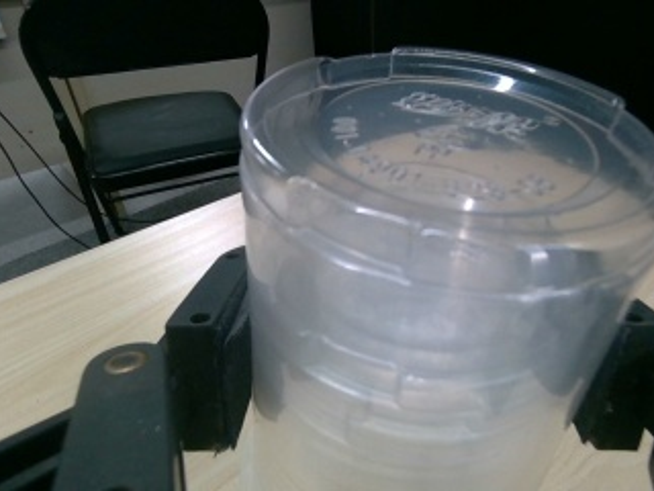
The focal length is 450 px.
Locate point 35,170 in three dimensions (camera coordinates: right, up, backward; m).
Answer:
(-0.792, 0.203, -1.243)

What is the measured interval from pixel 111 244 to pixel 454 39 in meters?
1.04

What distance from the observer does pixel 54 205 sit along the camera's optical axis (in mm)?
1312

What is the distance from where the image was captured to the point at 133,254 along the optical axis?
353mm

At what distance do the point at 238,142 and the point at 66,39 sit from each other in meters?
0.37

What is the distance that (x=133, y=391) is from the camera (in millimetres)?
62

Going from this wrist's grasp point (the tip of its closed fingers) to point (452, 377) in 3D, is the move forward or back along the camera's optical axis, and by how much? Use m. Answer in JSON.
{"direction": "back", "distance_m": 0.054}

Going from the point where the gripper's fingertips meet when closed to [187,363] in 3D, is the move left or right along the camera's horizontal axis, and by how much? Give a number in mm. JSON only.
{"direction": "left", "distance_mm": 38}

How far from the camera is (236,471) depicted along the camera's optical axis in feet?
0.73

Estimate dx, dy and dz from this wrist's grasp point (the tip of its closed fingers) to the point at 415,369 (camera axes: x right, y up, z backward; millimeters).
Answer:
(-4, -9, 54)

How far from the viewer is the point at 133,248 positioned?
1.179 feet

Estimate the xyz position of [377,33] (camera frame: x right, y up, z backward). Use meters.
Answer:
(0.156, 0.656, -1.365)

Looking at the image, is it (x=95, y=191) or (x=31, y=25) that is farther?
(x=95, y=191)

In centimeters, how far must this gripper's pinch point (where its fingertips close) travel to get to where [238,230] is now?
27.9

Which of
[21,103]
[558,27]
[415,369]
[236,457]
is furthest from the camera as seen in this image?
[21,103]

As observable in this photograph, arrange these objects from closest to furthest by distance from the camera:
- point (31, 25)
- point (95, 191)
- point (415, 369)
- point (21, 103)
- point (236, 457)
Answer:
point (415, 369) → point (236, 457) → point (31, 25) → point (95, 191) → point (21, 103)

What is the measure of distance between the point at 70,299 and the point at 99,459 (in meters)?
0.30

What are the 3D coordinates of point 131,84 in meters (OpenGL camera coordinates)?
(-0.558, 0.461, -1.298)

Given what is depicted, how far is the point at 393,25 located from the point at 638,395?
1.39 meters

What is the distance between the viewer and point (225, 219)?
38.8 cm

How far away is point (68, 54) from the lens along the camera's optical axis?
789 millimetres

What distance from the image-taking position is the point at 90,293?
0.32m

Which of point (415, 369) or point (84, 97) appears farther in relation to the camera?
point (84, 97)

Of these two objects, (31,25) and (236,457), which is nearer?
(236,457)

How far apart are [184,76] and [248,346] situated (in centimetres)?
145.7

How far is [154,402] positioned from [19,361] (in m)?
0.28

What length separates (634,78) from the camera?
0.77 meters
